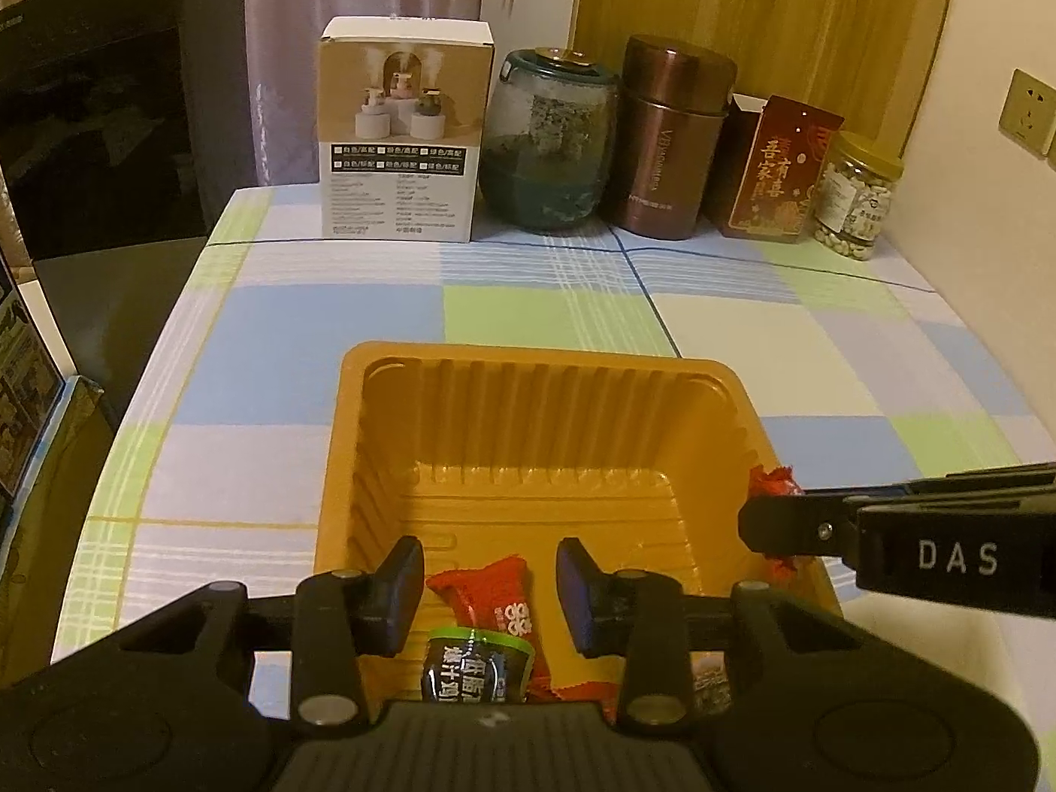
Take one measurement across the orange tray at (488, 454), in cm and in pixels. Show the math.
Real size ≈ 13.9 cm
Opposite edges: (538, 630), (558, 350)
Size in the image = sqrt((558 - 538)^2 + (630 - 350)^2) = 281 px
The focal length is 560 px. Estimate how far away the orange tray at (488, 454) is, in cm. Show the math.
Distance from the camera = focal length * real size / size in the image = 560 * 13.9 / 281 = 27.7 cm
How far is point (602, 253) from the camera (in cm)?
50.2
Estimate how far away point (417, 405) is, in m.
0.285
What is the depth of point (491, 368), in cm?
28.0
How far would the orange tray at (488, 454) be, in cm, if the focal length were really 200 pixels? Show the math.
Distance from the camera = focal length * real size / size in the image = 200 * 13.9 / 281 = 9.9 cm
